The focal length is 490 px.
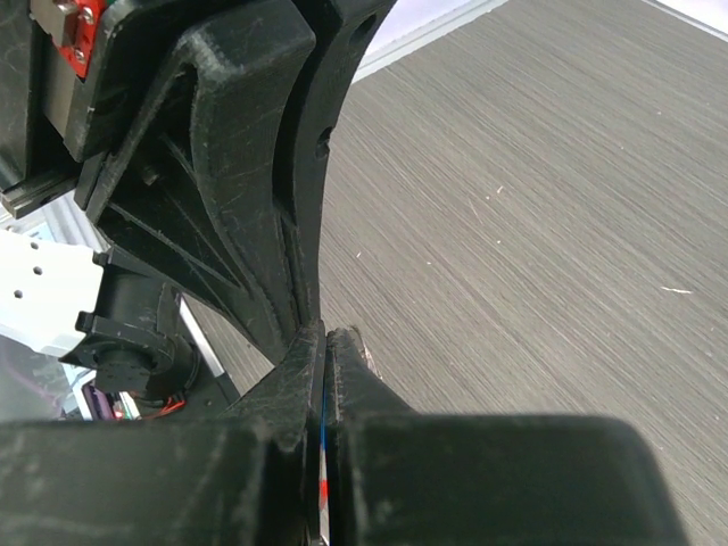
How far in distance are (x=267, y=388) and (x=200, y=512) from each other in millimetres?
64

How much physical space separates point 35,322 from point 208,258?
0.210 metres

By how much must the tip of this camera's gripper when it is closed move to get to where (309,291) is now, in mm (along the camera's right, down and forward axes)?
(-5, -14, 3)

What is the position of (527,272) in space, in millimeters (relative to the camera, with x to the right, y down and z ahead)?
(154, 0, 475)

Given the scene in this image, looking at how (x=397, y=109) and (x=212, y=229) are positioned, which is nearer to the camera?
(x=212, y=229)

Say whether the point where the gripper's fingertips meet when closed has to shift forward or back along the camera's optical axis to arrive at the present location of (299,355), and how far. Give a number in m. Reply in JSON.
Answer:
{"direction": "back", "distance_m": 0.034}

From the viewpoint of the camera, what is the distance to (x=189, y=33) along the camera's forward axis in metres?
0.073

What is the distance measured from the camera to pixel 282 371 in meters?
0.104

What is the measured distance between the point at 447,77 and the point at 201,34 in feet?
1.982

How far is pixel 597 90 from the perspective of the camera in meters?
0.596

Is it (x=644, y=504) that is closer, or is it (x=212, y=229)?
(x=644, y=504)

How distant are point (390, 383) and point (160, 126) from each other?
0.359m

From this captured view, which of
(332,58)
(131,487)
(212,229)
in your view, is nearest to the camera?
(131,487)

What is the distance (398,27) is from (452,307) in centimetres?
44.6

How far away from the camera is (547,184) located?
1.730ft

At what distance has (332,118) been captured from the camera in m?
0.121

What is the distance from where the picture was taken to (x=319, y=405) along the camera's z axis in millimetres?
88

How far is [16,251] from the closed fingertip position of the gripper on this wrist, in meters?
0.240

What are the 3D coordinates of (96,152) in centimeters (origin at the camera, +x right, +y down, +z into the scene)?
(-5.5, -2.5, 9.8)

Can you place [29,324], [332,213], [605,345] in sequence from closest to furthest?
[29,324]
[605,345]
[332,213]

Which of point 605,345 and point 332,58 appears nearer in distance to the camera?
point 332,58

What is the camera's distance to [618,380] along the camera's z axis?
417mm

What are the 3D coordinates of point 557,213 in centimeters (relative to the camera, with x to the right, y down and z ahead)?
(19.5, -6.0, 50.8)

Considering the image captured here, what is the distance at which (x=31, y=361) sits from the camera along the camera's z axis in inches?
17.90

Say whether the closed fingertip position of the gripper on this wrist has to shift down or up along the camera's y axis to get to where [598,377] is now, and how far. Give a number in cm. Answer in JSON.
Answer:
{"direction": "down", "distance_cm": 6.7}

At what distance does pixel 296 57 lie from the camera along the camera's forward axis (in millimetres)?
84

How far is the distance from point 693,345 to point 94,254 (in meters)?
0.478
